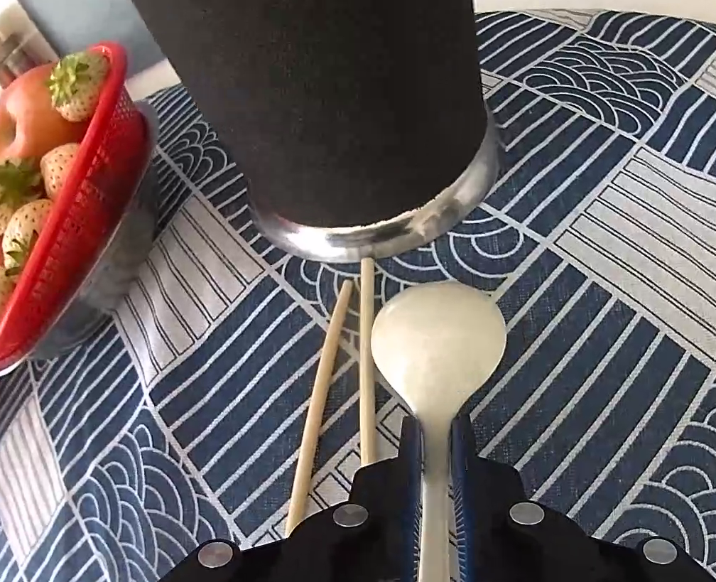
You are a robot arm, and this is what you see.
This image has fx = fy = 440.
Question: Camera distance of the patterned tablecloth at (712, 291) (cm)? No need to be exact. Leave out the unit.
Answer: 12

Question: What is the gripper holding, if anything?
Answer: A white spoon

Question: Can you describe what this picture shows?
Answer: A black gripper holds a pale spoon above a blue and white patterned cloth, with two wooden sticks, a dark cylinder with a shiny metal base, and a red basket of fruit nearby.

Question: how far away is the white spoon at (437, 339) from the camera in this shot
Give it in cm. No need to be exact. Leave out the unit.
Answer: 13

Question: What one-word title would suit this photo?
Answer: Tableware

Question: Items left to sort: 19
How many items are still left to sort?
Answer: 19 items

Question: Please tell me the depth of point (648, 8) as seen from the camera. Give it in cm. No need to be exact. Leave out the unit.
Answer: 21

